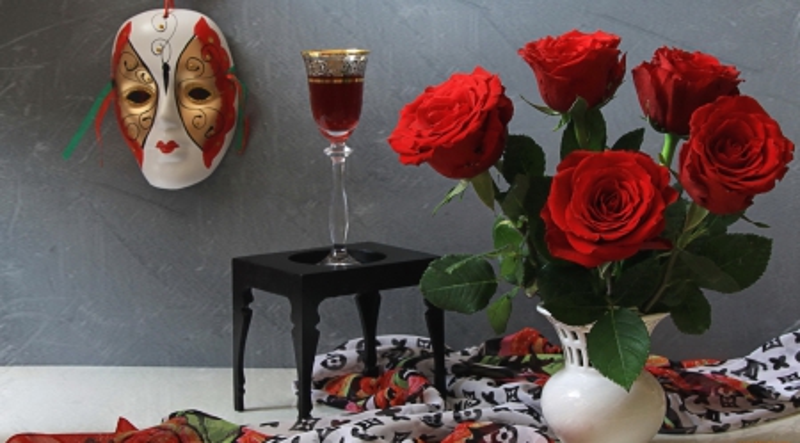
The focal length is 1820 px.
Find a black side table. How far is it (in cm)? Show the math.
Location: (319, 289)
Edges: (233, 315), (438, 308)
Apparent size = √((438 - 233)² + (315 - 308)²) = 205 px
Actual size ≈ 16.1 cm
Distance from the camera = focal length × actual size / apparent size = 1820 × 16.1 / 205 = 142.9 cm
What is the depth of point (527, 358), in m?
1.522
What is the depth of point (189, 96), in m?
1.527
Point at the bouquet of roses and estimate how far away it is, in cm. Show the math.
Location: (603, 191)
Edges: (400, 159), (767, 191)
Apparent size = √((767 - 400)² + (191 - 159)²) = 368 px
Actual size ≈ 23.3 cm
Distance from the camera = focal length × actual size / apparent size = 1820 × 23.3 / 368 = 115.2 cm
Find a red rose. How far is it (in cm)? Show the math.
Location: (607, 207)
Edges: (544, 235), (669, 177)
Apparent size = √((669 - 544)² + (235 - 177)²) = 138 px
Actual size ≈ 8.4 cm
Distance from the camera = focal length × actual size / apparent size = 1820 × 8.4 / 138 = 110.8 cm
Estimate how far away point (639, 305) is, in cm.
117.7
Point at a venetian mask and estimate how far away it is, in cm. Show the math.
Location: (175, 95)
Edges: (164, 9), (185, 185)
Apparent size = √((185 - 164)² + (185 - 9)²) = 177 px
Actual size ≈ 14.9 cm
Distance from the camera = focal length × actual size / apparent size = 1820 × 14.9 / 177 = 153.2 cm
